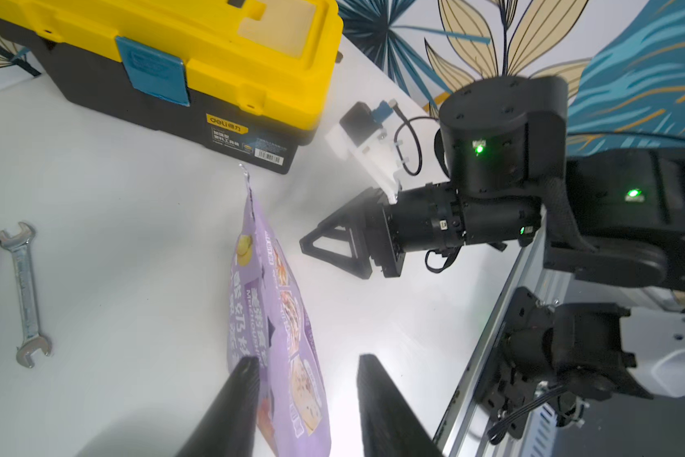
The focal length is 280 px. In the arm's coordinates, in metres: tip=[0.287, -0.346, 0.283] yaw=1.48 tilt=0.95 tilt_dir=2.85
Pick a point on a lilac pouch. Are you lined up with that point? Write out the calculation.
Lilac pouch: pixel (270, 332)
Going straight down, the gripper lands at: (272, 360)
Gap right in the image ≈ -0.002 m
Gap up in the image ≈ 0.014 m
Image right, in the arm's axes = (cos(yaw), sin(yaw)) = (cos(1.48), sin(1.48)) = (0.091, 0.996)
Image up, in the arm's axes = (-sin(yaw), cos(yaw)) = (-0.996, 0.091)
Move = gap right × image right + gap up × image up = -0.002 × (0.091, 0.996) + 0.014 × (-0.996, 0.091) = (-0.014, -0.001) m
Target = tip + move = (0.287, -0.346) + (-0.014, -0.001) = (0.273, -0.347) m
Length of the move = √((-0.014)² + (-0.001)²) = 0.014 m
Lined up (within 0.02 m)? 0.014 < 0.02, so yes
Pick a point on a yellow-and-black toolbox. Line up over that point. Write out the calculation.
Yellow-and-black toolbox: pixel (199, 51)
Going straight down, the gripper lands at: (272, 360)
Gap right in the image ≈ -0.082 m
Gap up in the image ≈ 0.253 m
Image right, in the arm's axes = (cos(yaw), sin(yaw)) = (cos(1.48), sin(1.48)) = (0.091, 0.996)
Image up, in the arm's axes = (-sin(yaw), cos(yaw)) = (-0.996, 0.091)
Move = gap right × image right + gap up × image up = -0.082 × (0.091, 0.996) + 0.253 × (-0.996, 0.091) = (-0.259, -0.059) m
Target = tip + move = (0.287, -0.346) + (-0.259, -0.059) = (0.028, -0.405) m
Length of the move = √((-0.259)² + (-0.059)²) = 0.266 m
Lined up to begin with (within 0.02 m)? 0.266 ≥ 0.02, so no
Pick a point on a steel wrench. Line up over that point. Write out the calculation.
Steel wrench: pixel (16, 244)
Going straight down, the gripper lands at: (272, 360)
Gap right in the image ≈ -0.268 m
Gap up in the image ≈ 0.108 m
Image right, in the arm's axes = (cos(yaw), sin(yaw)) = (cos(1.48), sin(1.48)) = (0.091, 0.996)
Image up, in the arm's axes = (-sin(yaw), cos(yaw)) = (-0.996, 0.091)
Move = gap right × image right + gap up × image up = -0.268 × (0.091, 0.996) + 0.108 × (-0.996, 0.091) = (-0.132, -0.257) m
Target = tip + move = (0.287, -0.346) + (-0.132, -0.257) = (0.155, -0.603) m
Length of the move = √((-0.132)² + (-0.257)²) = 0.289 m
Lined up to begin with (within 0.02 m)? 0.289 ≥ 0.02, so no
